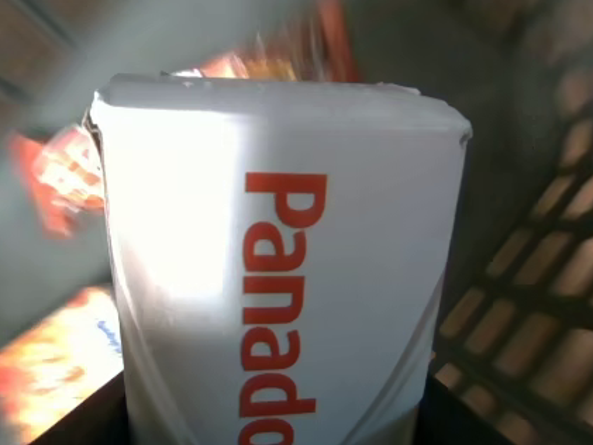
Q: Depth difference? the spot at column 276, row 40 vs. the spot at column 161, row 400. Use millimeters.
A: around 163 millimetres
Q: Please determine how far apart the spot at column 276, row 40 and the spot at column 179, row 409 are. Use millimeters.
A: around 203 millimetres
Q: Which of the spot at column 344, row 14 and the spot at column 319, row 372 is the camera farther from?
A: the spot at column 344, row 14
